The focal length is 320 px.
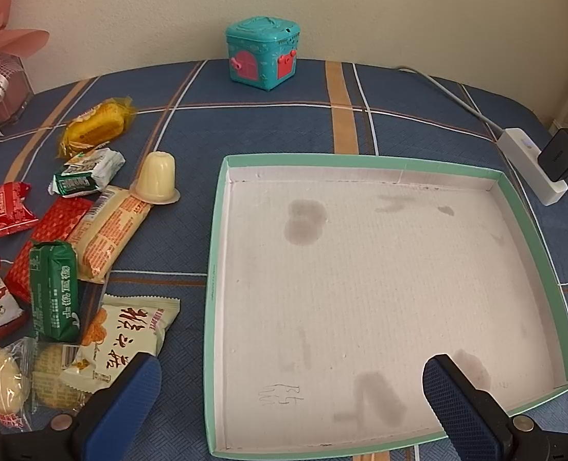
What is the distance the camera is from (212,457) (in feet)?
0.523

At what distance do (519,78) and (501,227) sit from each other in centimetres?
39.7

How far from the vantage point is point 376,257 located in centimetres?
24.7

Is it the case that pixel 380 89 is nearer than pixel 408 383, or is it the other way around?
pixel 408 383

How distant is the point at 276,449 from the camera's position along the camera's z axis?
0.164 meters

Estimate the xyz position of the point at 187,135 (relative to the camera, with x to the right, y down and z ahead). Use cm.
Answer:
(-10.7, -10.7, 33.0)

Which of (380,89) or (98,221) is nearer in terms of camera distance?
(98,221)

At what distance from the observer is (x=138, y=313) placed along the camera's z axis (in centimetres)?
19.8

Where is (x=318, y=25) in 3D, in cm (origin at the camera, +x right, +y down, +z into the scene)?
(5.1, -32.1, 41.5)

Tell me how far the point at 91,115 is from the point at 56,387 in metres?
0.286

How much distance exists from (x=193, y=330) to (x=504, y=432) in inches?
7.91

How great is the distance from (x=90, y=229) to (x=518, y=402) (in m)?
0.377

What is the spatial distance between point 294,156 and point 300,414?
8.11 inches

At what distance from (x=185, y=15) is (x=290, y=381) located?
51.0 cm

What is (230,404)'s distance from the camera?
0.594 feet

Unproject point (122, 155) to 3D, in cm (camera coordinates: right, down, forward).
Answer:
(-17.4, -8.4, 30.4)

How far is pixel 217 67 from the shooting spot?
440 mm

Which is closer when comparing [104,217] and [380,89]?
[104,217]

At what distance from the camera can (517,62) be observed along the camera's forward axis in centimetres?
40.2

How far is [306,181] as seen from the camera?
0.956 feet

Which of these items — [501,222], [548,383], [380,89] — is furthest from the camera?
[380,89]

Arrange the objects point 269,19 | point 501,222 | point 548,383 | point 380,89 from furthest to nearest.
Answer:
point 380,89, point 269,19, point 501,222, point 548,383

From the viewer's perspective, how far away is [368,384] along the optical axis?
19.0cm
